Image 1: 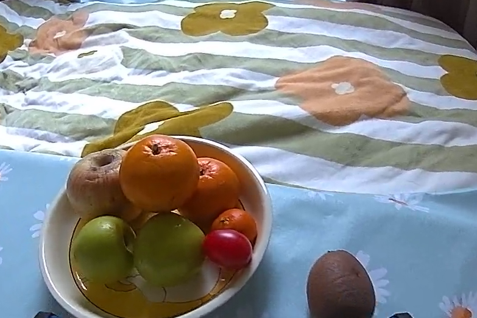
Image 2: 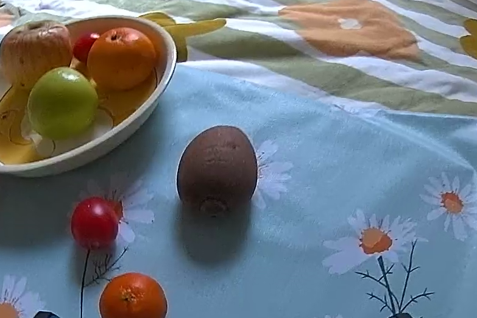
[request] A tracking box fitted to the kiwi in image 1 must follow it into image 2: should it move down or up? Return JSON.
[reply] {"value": "up"}
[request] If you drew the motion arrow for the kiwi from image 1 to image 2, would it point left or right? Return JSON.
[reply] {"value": "left"}
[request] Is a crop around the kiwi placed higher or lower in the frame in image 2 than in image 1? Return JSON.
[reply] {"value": "higher"}
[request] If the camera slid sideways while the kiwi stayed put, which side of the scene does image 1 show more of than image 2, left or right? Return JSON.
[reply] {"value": "left"}
